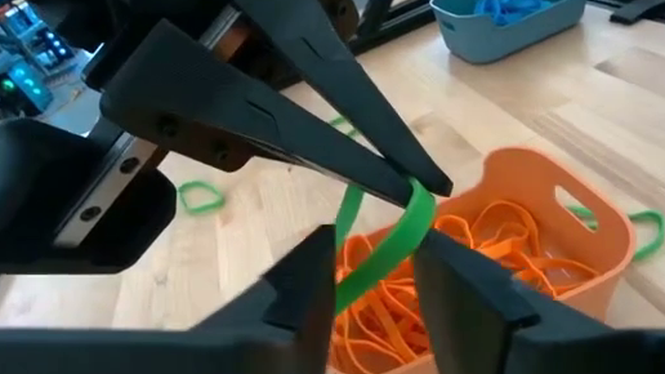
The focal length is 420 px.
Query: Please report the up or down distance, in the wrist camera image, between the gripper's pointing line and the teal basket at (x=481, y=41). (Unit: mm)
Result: 39 mm up in the wrist view.
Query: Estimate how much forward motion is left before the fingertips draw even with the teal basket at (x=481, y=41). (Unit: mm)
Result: Roughly 350 mm.
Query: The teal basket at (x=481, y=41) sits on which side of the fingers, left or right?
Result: The answer is right.
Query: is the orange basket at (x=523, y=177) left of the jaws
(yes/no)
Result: no
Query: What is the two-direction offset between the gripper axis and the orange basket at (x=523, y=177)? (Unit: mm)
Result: It's 96 mm right and 28 mm down in the gripper's frame.
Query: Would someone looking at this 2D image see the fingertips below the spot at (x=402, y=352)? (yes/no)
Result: No.
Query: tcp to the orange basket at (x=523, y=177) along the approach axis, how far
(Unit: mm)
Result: Roughly 129 mm.
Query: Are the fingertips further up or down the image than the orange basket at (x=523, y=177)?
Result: The fingertips are further down in the image.
